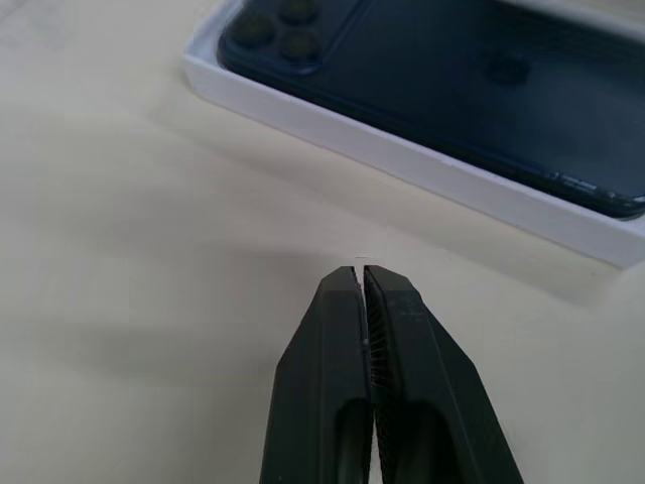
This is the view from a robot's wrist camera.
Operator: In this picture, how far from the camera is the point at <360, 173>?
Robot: 13.9 centimeters.
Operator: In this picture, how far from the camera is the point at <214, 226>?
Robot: 13.1 centimeters.
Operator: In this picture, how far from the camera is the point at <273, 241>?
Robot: 12.9 centimeters.
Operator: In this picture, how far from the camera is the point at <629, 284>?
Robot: 12.4 centimeters.
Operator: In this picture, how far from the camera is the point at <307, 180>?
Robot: 13.8 centimeters.
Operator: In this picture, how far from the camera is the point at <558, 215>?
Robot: 11.7 centimeters.
